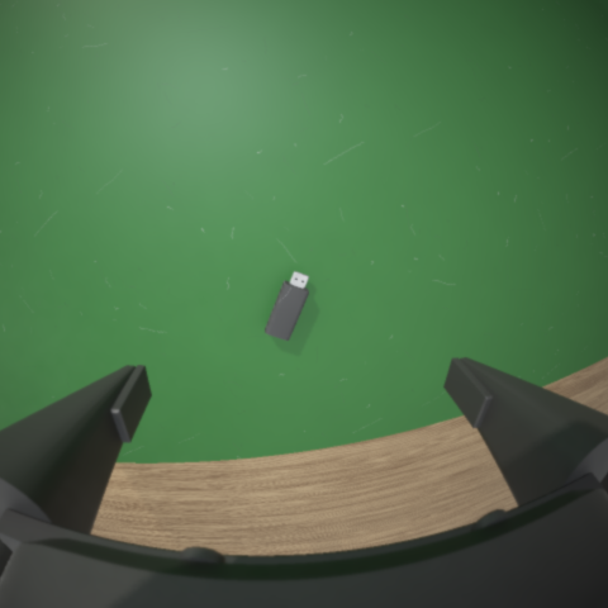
Prompt: Gripper needs to face point <433, 376>. What's the shift across and up/down, in centimeters? Number only. Count left and down as positive.
Response: -10.0, 6.6

Prompt: Is the separation between the plug and the tool tip below 6 centimeters?
Response: no

Prompt: Would a 12 centimeters advance of the TCP along its approach vector fall short of point <433, 376>?
Response: no

